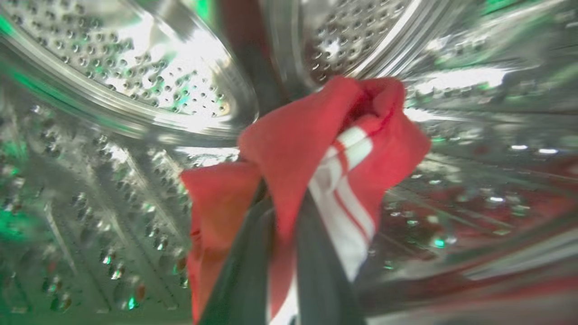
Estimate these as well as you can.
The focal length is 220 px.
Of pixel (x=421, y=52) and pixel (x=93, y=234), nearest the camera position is pixel (x=93, y=234).
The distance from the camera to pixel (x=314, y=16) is 27 cm.
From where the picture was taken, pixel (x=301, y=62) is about 31 cm away.
